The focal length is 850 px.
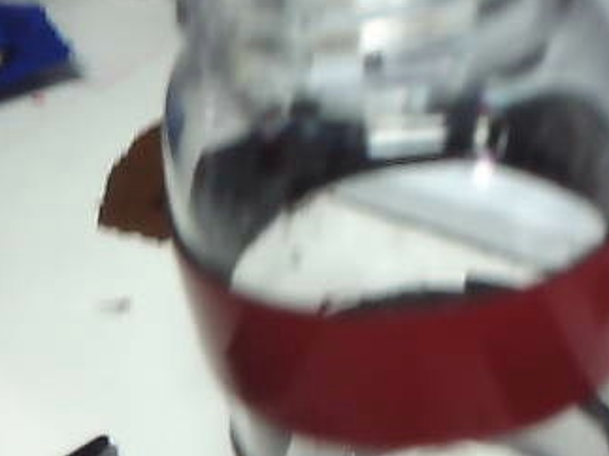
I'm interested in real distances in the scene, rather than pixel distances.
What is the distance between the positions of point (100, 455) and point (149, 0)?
0.381 meters

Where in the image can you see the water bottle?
(413, 328)

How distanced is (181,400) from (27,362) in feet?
0.164

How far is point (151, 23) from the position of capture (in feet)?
1.388

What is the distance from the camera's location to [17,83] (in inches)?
15.27

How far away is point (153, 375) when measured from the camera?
8.55 inches

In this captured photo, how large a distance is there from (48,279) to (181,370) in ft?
0.217

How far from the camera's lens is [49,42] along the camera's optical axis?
0.372 meters

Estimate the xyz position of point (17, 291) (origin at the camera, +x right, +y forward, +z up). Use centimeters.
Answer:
(-8.4, 25.9, -1.9)

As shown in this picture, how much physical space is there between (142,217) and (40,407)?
0.080 metres

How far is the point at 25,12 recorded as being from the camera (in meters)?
0.383

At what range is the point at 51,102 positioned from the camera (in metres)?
0.365

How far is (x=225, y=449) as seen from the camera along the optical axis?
19.4cm

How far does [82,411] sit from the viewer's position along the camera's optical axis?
21.3 centimetres

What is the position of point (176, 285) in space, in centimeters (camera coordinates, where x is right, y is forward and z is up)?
(-3.6, 24.6, -1.6)
